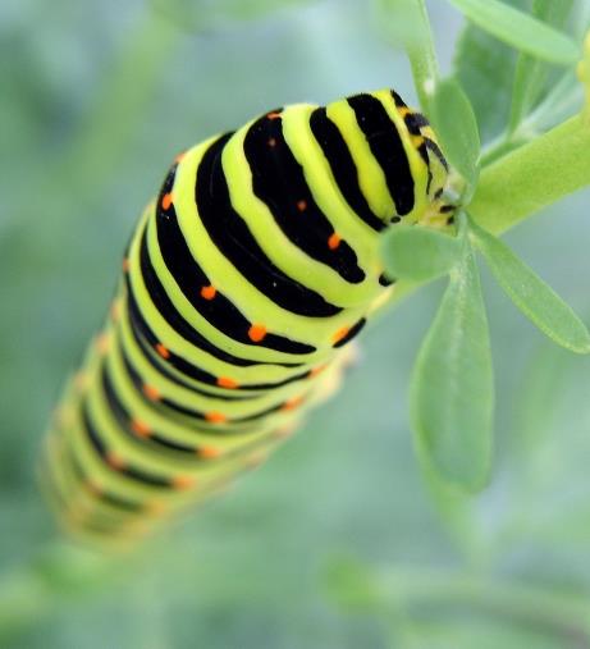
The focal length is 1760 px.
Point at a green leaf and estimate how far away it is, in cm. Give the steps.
Location: (457, 384)
Edge pixels: (454, 484), (470, 248)
Span in pixels = sqrt((470 - 454)^2 + (484 - 248)^2) = 237 px
Physical span: about 1.1 cm
Distance from the camera = focal length * physical span / span in pixels = 1760 * 1.1 / 237 = 8.2 cm
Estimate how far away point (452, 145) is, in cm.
7.6
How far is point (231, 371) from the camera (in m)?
0.09
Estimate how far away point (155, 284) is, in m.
0.09
